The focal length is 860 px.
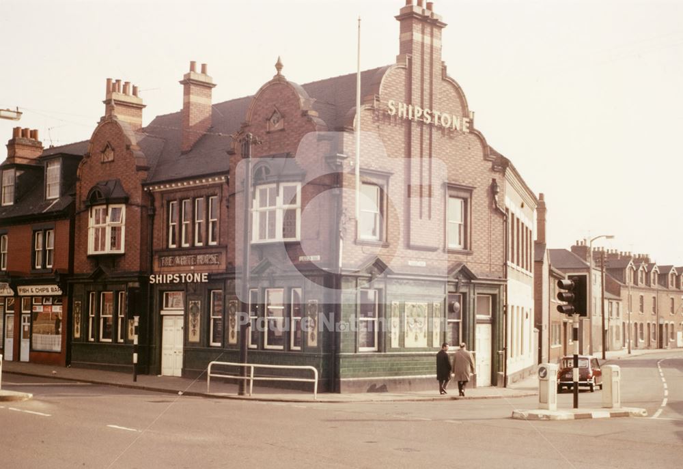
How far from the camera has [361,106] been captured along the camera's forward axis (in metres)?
27.4

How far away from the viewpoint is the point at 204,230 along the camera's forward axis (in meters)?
31.4

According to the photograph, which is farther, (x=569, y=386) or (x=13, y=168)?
(x=13, y=168)

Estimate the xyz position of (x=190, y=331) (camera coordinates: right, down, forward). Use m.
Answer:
(-5.57, 3.57, 31.55)

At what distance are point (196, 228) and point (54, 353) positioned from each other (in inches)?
417

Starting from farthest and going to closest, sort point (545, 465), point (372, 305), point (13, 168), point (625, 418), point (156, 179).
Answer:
point (13, 168), point (156, 179), point (372, 305), point (625, 418), point (545, 465)

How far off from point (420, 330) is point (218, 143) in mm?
11218

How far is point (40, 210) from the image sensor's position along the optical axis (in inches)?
1531

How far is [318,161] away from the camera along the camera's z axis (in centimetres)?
2683

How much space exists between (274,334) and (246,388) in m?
2.30

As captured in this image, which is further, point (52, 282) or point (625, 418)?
point (52, 282)

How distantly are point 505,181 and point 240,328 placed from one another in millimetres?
12438

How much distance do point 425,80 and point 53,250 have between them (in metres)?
18.9

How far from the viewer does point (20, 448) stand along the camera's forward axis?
12.7 m

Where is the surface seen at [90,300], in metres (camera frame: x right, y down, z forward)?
(-10.55, 2.76, 36.03)

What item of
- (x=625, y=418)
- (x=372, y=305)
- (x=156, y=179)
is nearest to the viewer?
(x=625, y=418)

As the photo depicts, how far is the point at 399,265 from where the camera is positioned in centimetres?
2792

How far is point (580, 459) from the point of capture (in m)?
12.4

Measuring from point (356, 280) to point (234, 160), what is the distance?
6566 millimetres

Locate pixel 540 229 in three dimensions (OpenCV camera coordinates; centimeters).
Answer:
(1249, -30, 5378)

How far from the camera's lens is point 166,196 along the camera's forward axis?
33.1m

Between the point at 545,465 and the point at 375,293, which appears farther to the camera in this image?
the point at 375,293

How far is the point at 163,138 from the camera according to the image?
3719 centimetres
